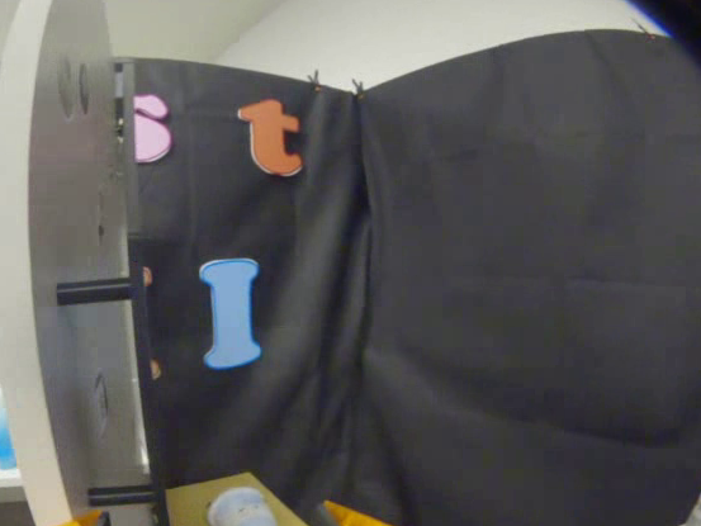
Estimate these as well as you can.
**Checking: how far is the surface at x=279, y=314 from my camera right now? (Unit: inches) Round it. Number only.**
37

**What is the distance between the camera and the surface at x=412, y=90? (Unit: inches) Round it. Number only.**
36

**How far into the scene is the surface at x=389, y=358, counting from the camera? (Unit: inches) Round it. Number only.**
36

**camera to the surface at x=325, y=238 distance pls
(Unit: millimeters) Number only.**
987

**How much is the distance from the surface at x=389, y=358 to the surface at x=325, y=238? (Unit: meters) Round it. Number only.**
0.35

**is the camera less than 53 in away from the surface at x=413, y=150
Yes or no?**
yes

